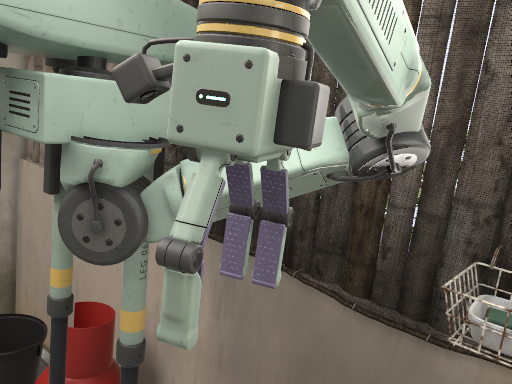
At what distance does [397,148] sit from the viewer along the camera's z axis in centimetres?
51.2

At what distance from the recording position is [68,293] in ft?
3.281

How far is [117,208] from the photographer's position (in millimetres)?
571

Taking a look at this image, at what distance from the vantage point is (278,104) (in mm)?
253

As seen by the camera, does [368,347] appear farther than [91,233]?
Yes

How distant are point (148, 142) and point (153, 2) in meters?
0.190

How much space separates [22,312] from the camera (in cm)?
212.0

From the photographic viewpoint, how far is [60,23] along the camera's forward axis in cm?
53.1

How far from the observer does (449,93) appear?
0.810 m

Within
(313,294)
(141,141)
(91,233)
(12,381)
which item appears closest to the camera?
(91,233)

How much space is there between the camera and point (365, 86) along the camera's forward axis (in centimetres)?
41.6

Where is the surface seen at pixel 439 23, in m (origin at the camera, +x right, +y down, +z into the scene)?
(0.322, -0.296, 0.826)

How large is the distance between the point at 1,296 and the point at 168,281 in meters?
2.212

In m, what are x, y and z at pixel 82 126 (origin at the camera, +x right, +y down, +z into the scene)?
(-0.209, -0.079, 0.567)

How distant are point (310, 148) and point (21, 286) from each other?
2.189 meters

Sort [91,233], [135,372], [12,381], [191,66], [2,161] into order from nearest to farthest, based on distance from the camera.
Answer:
[191,66], [91,233], [135,372], [12,381], [2,161]

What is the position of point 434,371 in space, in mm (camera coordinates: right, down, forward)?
(324, 326, 854)

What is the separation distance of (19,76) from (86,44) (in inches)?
3.42

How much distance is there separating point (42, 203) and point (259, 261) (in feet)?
5.870

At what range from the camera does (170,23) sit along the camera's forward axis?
64.8cm

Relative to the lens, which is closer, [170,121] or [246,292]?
[170,121]

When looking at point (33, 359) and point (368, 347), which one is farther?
point (33, 359)

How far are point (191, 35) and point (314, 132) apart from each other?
486 millimetres
